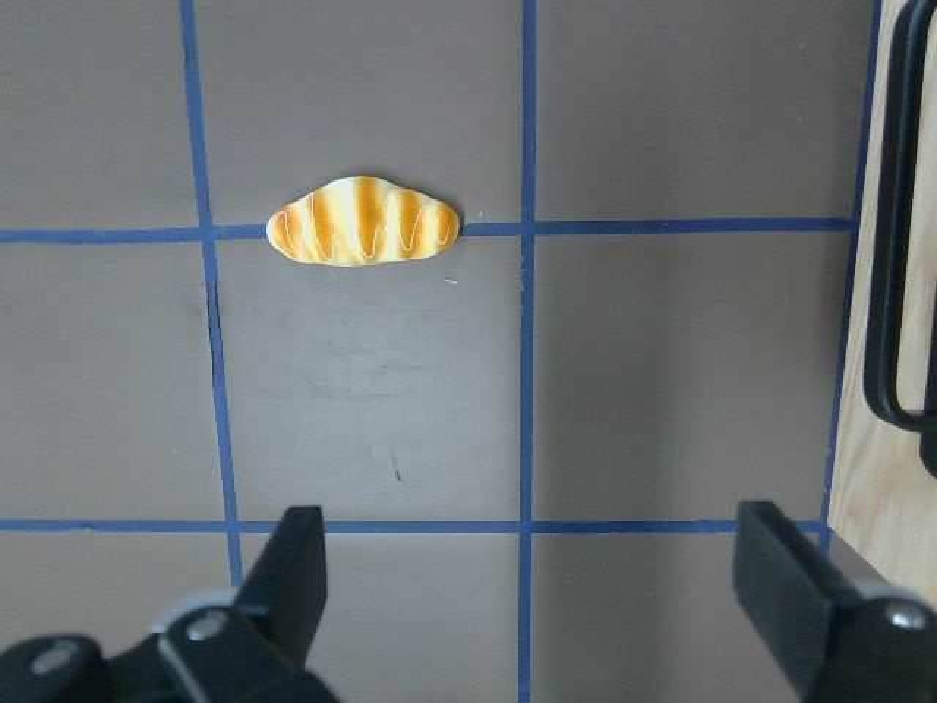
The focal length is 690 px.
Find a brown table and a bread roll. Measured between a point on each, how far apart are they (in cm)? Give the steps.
Brown table: pixel (893, 498), depth ≈ 43.9 cm
Bread roll: pixel (363, 220), depth ≈ 47.3 cm
Difference across the image ≈ 39.3 cm
Depth difference = 47.3 − 43.9 = 3.4 cm
Total distance = √(difference across the image² + depth difference²) = √(39.3² + 3.4²) = 39.4 cm
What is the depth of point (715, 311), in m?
0.51
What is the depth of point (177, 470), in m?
0.55
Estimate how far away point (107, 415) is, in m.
0.54
